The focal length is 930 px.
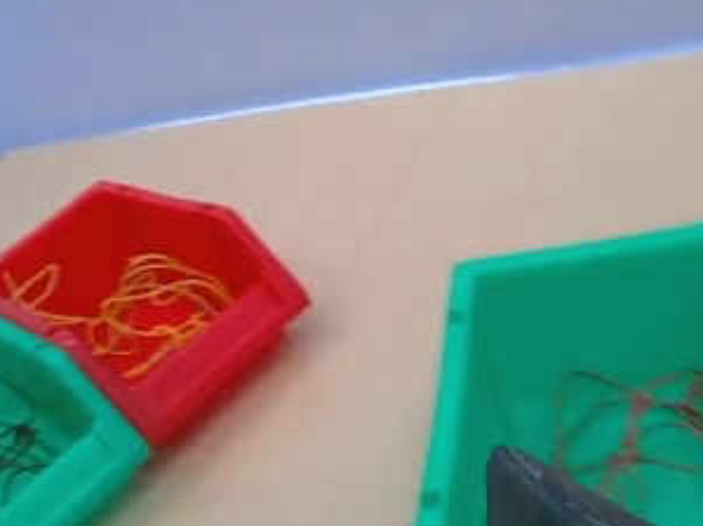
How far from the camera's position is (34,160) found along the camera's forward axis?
894 mm

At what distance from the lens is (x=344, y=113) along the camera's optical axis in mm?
730

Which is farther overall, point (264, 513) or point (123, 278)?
point (123, 278)

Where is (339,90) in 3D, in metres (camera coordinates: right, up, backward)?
(-0.011, 0.135, -0.757)

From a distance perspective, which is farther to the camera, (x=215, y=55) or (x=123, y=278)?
(x=215, y=55)

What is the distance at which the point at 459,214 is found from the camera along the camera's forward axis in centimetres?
56.5

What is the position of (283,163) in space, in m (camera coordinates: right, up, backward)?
(-0.052, 0.073, -0.700)

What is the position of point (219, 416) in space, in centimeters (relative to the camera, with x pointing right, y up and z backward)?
(-7.0, -8.2, -48.7)

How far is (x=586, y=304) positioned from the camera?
37.5cm

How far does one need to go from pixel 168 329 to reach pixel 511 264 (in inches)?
10.03

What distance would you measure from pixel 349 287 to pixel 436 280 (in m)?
0.053

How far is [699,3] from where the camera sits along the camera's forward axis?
24.42 inches

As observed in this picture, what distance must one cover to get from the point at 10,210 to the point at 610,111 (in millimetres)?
513

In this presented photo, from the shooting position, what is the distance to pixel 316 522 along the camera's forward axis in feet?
1.337

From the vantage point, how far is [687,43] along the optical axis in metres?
0.636

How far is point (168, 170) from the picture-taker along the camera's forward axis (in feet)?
2.510

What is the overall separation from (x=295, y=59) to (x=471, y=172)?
0.725 feet

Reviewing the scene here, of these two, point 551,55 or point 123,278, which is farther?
point 551,55

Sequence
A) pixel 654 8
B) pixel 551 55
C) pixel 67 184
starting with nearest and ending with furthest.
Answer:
pixel 654 8 < pixel 551 55 < pixel 67 184

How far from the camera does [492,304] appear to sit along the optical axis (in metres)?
0.384

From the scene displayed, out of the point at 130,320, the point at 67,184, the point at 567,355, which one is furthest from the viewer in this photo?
the point at 67,184

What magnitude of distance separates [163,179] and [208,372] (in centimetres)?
32.2

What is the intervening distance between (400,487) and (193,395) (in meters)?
0.117
